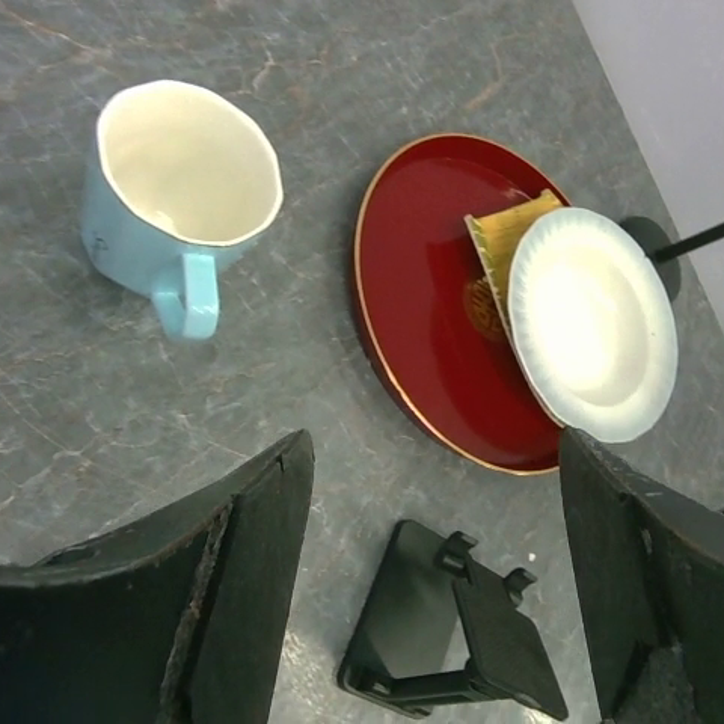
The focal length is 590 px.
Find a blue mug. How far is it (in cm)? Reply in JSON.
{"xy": [183, 184], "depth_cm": 32.5}
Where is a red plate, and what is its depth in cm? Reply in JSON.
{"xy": [435, 340], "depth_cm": 47.5}
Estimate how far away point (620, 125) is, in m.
0.748
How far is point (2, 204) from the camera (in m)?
0.318
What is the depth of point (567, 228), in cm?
51.8
